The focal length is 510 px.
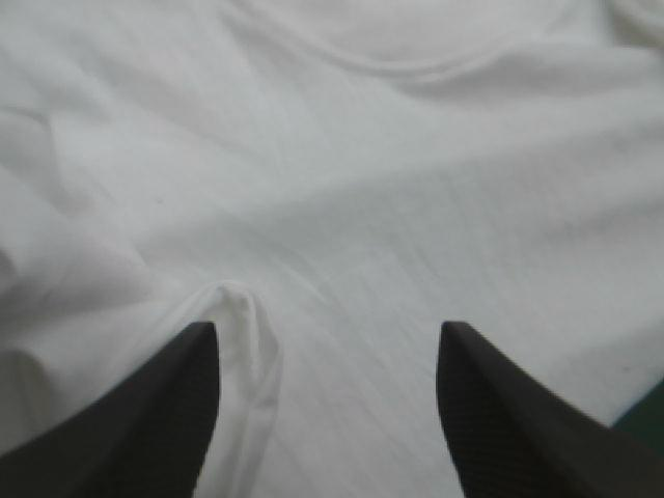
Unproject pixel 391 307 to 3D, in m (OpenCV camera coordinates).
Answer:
(0.024, 0.032, 0.195)

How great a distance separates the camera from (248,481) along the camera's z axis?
6.92 inches

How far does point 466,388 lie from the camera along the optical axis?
0.324 ft

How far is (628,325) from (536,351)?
0.049 metres

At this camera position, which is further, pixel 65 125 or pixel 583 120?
pixel 583 120

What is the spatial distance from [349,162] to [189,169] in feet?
0.183

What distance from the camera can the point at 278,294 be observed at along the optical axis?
0.590 feet

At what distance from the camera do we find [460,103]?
0.657ft

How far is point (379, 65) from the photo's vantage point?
0.187 meters

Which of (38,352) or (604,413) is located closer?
(38,352)

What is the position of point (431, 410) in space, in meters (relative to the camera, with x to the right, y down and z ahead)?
(0.040, 0.073, 0.201)

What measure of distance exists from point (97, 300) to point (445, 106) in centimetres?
14.1

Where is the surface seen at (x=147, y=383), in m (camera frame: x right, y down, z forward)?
(-0.030, 0.027, 0.088)

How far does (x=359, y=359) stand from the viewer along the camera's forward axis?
19.1cm

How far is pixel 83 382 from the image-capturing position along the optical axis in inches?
6.08

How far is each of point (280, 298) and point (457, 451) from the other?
8.8 cm

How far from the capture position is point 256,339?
0.177 metres

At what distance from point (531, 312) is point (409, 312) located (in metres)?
0.057

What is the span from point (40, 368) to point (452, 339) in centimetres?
12.0

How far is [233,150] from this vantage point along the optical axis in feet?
0.559
